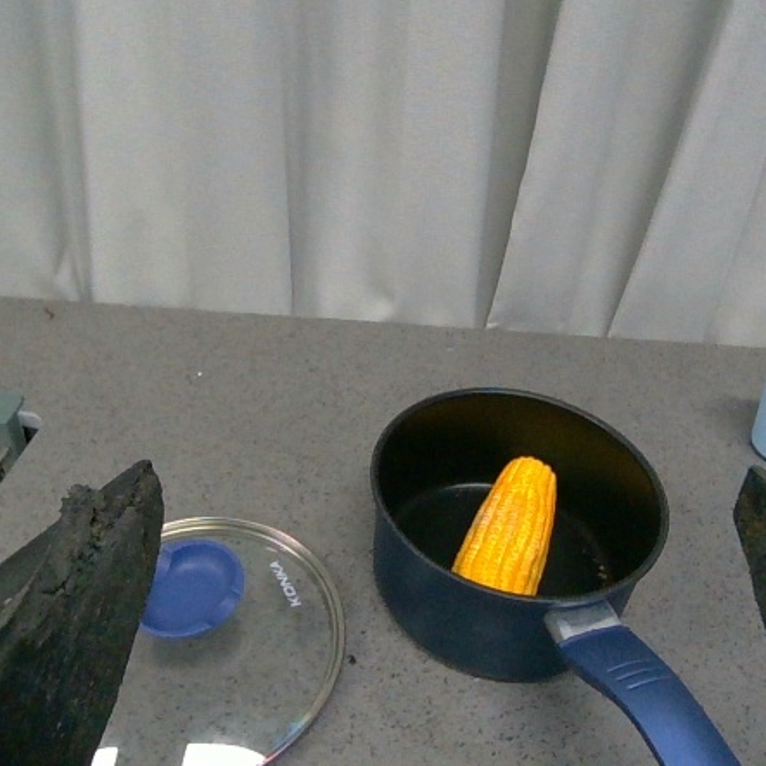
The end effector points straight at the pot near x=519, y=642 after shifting 6.2 centimeters right and 23.6 centimeters down.
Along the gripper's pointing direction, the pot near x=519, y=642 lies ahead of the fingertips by 15.6 centimeters.
